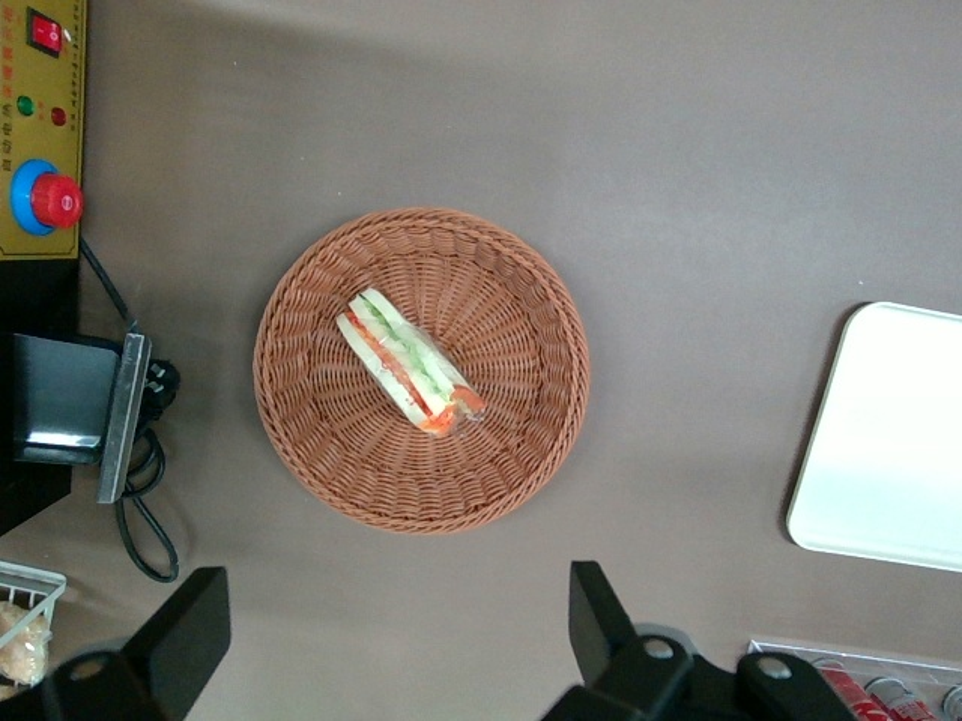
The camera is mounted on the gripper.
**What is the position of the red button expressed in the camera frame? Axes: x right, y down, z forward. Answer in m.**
(-0.331, -0.131, 0.450)

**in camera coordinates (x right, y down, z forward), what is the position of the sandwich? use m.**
(-0.059, -0.002, 0.457)

